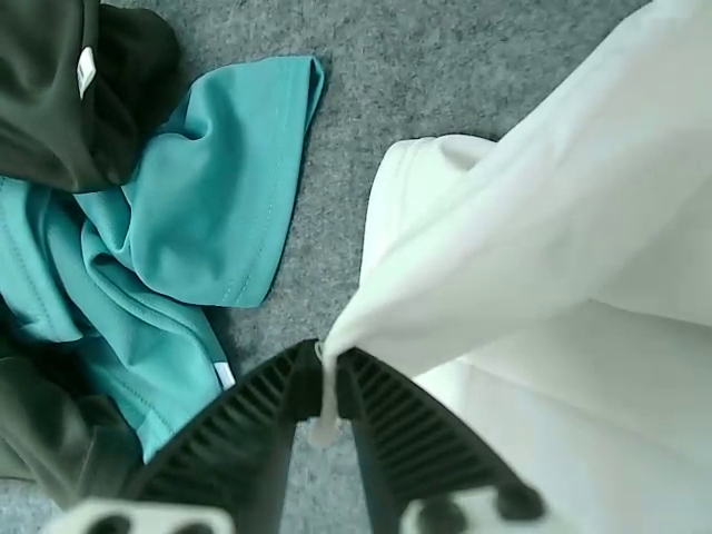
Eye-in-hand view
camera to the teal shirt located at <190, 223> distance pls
It's roughly 20.4 centimetres from the lens.
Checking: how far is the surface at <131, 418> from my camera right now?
About 22.6 centimetres.
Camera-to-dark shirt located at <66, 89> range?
The camera is 18.5 centimetres from the dark shirt located at <66, 89>.
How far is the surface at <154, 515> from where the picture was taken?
I'd estimate 7.1 centimetres.
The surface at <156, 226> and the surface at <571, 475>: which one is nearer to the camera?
The surface at <571, 475> is closer.
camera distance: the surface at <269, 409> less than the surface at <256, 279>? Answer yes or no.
Yes
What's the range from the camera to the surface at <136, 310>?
20.3 centimetres.
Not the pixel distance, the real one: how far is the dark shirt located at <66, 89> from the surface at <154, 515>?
Just about 17.0 centimetres.
